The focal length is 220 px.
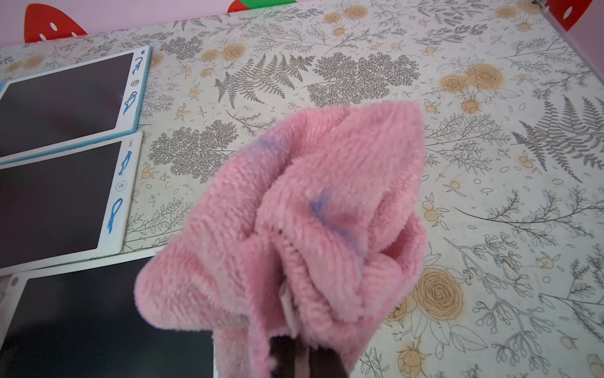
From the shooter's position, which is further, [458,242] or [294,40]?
[294,40]

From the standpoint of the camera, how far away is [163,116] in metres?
0.310

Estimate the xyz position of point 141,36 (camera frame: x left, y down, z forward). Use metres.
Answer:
(0.295, -0.261, 0.403)

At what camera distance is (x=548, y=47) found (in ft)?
1.085

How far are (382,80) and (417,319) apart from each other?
0.286 m

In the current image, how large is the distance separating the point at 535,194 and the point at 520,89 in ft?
0.502

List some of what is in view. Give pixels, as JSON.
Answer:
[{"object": "fluffy pink cloth", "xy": [306, 213]}]

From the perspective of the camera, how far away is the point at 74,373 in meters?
0.186

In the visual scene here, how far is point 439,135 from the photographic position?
0.901ft

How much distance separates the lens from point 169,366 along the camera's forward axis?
185mm

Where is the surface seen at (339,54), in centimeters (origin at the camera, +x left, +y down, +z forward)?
(-6.1, -20.1, 35.2)

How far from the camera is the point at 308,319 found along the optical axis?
0.064 m

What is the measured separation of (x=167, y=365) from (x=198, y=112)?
0.273 m

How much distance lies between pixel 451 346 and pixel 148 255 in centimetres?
29.4

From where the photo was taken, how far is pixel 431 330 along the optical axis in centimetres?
18.7

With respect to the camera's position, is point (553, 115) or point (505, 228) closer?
point (505, 228)

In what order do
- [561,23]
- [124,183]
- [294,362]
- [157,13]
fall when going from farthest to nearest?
[157,13] → [561,23] → [124,183] → [294,362]

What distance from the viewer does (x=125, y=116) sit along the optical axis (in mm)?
312
